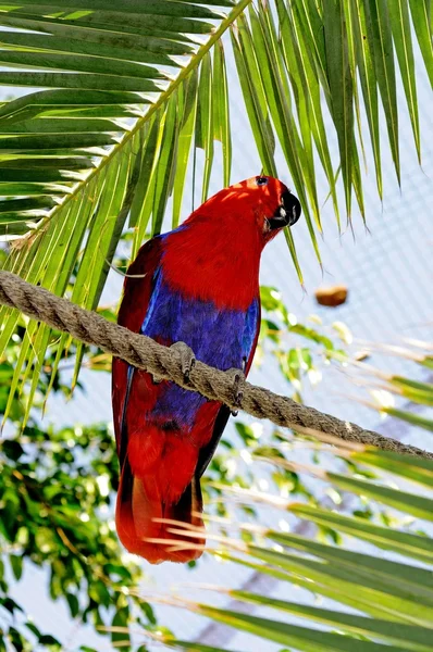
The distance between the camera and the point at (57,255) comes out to 0.99 m.
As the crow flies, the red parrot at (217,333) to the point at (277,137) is 0.21 m.
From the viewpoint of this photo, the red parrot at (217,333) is 1.14 m away.
